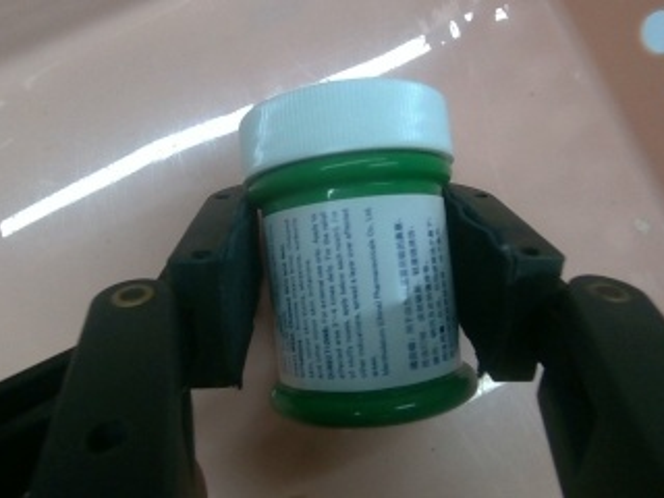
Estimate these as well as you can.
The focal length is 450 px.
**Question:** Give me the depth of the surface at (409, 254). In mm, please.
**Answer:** 74 millimetres

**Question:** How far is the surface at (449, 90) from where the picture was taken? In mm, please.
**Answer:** 113 millimetres

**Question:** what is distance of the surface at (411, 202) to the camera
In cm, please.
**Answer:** 7.5 centimetres

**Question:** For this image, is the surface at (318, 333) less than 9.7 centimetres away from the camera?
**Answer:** yes

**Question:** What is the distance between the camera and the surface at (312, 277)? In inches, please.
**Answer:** 3.0 inches

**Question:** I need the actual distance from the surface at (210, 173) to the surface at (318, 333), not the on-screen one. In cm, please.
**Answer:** 5.2 centimetres

